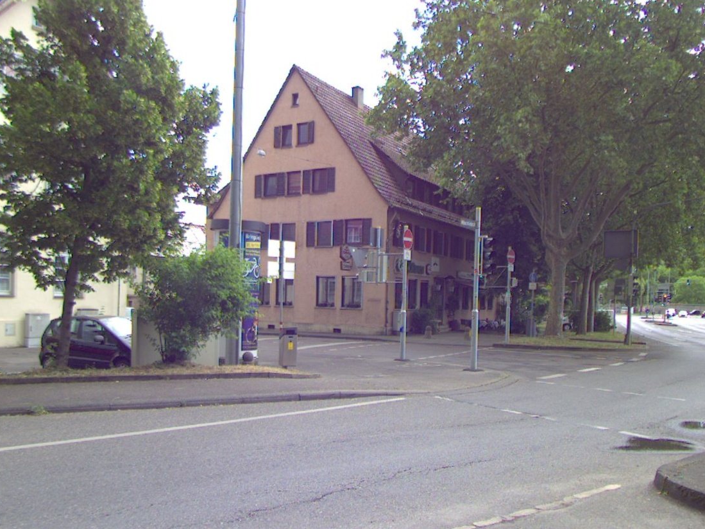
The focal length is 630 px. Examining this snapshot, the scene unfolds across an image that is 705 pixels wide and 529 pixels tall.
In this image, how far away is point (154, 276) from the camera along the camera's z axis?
1226cm

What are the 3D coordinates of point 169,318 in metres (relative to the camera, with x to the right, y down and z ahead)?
(-3.55, 0.99, 11.98)

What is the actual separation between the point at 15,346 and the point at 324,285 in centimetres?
1725

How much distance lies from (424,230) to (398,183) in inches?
123

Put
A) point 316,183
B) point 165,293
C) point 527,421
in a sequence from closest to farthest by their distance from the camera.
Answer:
point 527,421 → point 165,293 → point 316,183

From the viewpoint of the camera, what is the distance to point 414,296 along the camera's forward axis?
3626 centimetres

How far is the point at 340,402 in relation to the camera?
382 inches

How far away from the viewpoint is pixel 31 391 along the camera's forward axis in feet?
27.9

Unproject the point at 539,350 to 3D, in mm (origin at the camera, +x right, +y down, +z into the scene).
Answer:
(6774, 3036, 23274)

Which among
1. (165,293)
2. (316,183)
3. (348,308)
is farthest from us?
(316,183)

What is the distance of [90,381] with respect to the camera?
9.69 meters

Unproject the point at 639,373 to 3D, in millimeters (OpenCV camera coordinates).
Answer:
(7046, 2588, 15868)

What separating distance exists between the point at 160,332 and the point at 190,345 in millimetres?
2218

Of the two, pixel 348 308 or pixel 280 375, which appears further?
pixel 348 308

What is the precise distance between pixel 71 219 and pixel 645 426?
8973 mm

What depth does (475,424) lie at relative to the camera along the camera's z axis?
8.30 meters

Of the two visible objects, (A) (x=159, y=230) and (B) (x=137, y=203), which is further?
(A) (x=159, y=230)

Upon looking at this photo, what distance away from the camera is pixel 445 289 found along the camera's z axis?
40403 millimetres

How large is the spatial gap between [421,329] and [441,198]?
27.0 feet

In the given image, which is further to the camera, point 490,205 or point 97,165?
point 490,205

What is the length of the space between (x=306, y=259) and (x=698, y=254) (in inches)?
1462

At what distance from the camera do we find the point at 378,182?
112ft

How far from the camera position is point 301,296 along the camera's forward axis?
35175 millimetres
